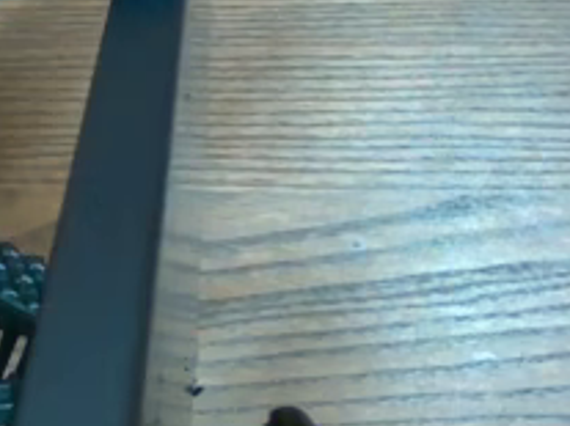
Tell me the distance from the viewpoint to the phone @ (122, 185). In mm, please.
approx. 78 millimetres
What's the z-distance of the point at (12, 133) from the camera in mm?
approx. 338 millimetres
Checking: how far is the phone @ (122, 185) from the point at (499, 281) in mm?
approx. 259 millimetres
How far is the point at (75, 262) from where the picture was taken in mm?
approx. 74 millimetres
